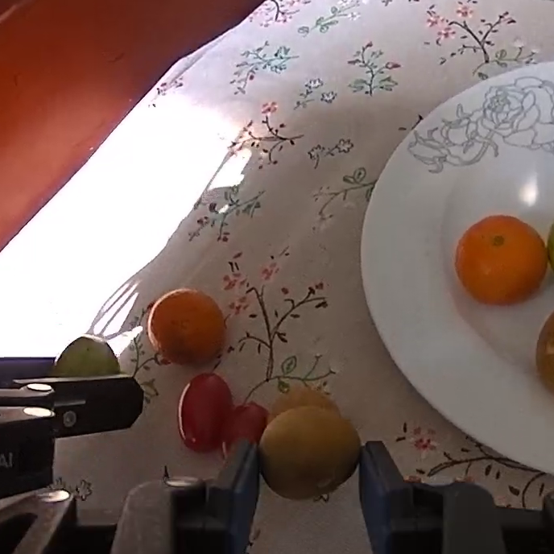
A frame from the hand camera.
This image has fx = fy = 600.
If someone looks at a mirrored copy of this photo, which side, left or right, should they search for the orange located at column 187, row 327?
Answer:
right
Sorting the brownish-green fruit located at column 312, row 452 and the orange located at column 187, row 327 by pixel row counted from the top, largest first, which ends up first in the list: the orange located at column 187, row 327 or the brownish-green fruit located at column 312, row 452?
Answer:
the brownish-green fruit
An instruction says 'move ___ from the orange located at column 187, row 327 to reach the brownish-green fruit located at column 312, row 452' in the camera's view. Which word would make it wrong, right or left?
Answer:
left
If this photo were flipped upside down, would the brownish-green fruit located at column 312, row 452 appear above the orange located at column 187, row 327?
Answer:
yes
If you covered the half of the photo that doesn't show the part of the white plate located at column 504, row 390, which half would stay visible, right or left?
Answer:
right
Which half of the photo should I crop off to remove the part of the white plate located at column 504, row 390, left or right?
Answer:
right
